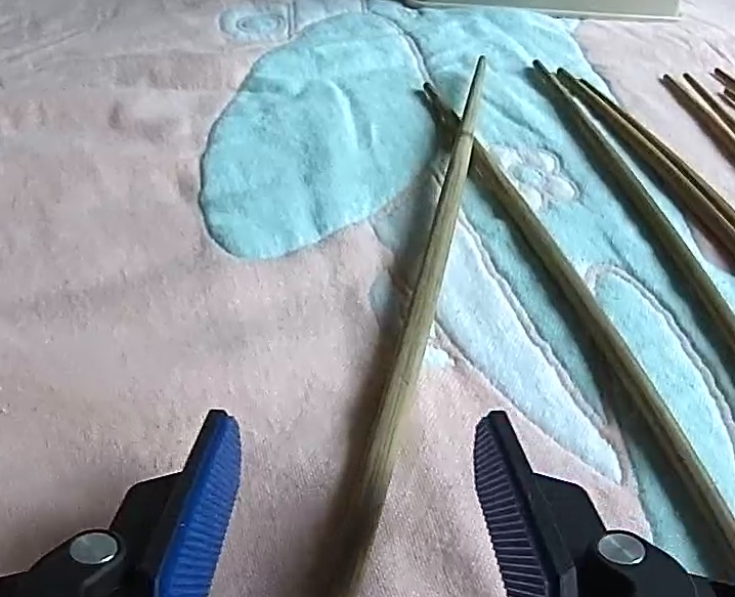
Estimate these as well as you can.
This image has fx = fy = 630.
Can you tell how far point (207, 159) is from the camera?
Estimated at 0.227m.
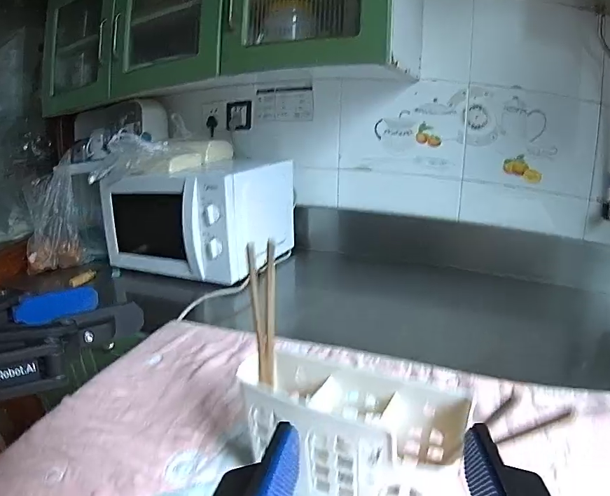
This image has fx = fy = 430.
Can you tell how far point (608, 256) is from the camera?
Estimated at 0.884m.
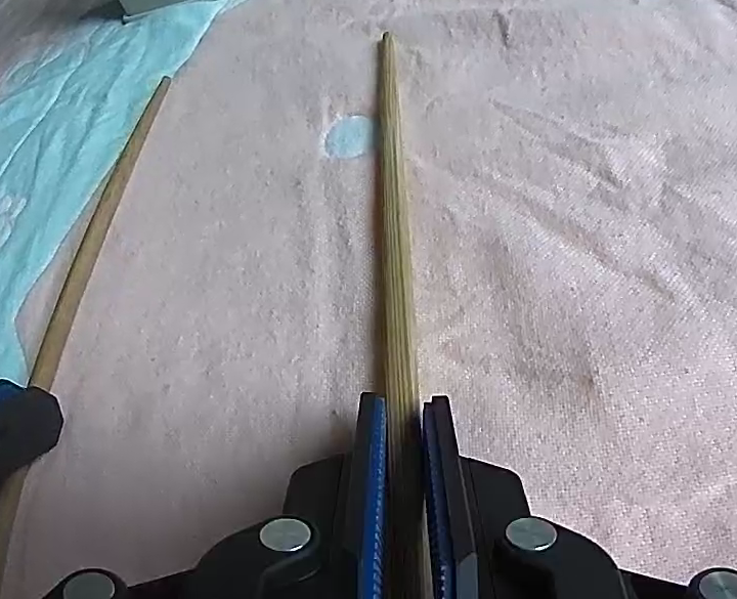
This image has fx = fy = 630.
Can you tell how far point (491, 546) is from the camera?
Estimated at 0.078m.
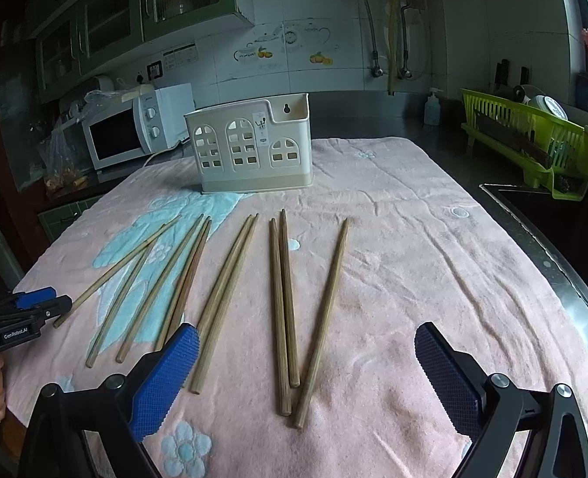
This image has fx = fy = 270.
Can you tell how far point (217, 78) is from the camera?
Estimated at 1.041m.
